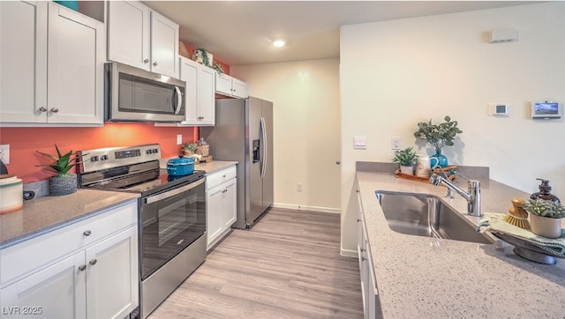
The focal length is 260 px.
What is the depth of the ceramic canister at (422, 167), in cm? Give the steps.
Endpoints: (424, 155), (421, 177)
Physical size ≈ 19.5 cm
Apparent size = √((424 − 421)² + (177 − 155)²) = 22 px
Distance from the camera = focal length × physical size / apparent size = 260 × 19.5 / 22 = 230.5 cm
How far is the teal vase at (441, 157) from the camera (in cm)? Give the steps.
Endpoints: (436, 150), (444, 167)
Physical size ≈ 17.3 cm
Apparent size = √((444 − 436)² + (167 − 150)²) = 19 px
Distance from the camera = focal length × physical size / apparent size = 260 × 17.3 / 19 = 236.7 cm
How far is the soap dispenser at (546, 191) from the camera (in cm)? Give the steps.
Endpoints: (530, 196), (559, 199)
Physical size ≈ 14.0 cm
Apparent size = √((559 − 530)² + (199 − 196)²) = 29 px
Distance from the camera = focal length × physical size / apparent size = 260 × 14.0 / 29 = 125.5 cm
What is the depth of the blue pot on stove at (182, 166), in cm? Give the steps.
Endpoints: (166, 166), (194, 166)
Physical size ≈ 24.7 cm
Apparent size = 194 − 166 = 28 px
Distance from the camera = focal length × physical size / apparent size = 260 × 24.7 / 28 = 229.4 cm
